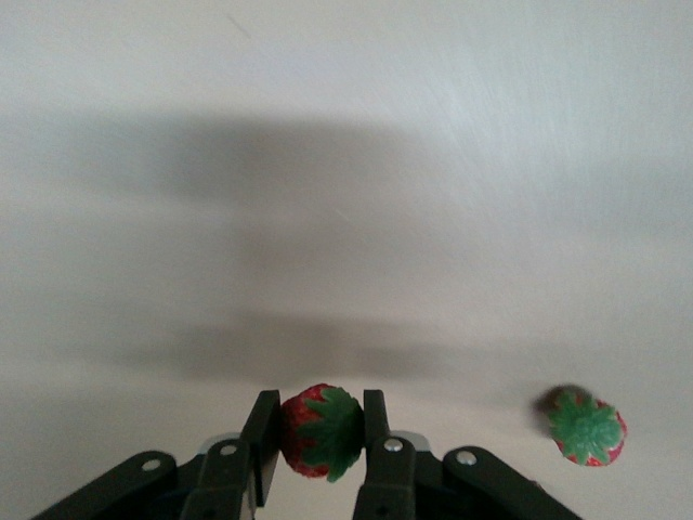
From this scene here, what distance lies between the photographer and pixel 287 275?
0.648 feet

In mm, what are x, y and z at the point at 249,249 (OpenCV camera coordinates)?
(-46, -6, 195)

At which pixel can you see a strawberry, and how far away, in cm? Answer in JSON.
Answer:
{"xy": [318, 429], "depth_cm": 13.7}

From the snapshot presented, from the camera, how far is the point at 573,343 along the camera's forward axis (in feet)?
0.653

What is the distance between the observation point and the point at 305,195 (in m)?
0.187

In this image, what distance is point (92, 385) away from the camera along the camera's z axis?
0.726 feet

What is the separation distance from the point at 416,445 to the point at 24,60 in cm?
24.4

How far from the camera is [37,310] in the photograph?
0.211 metres

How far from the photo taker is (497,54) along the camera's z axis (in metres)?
0.166

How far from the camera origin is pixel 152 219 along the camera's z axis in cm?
19.4

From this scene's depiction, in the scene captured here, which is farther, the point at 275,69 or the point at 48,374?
the point at 48,374

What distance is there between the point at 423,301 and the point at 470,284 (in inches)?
0.90

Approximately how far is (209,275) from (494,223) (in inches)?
5.27

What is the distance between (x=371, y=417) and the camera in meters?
0.137

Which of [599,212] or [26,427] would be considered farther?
[26,427]

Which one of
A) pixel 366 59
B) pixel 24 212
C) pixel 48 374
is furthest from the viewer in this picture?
pixel 48 374

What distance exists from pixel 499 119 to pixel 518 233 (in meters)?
0.050

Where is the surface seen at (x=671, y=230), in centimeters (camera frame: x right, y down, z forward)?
(14.1, -1.4, 18.1)
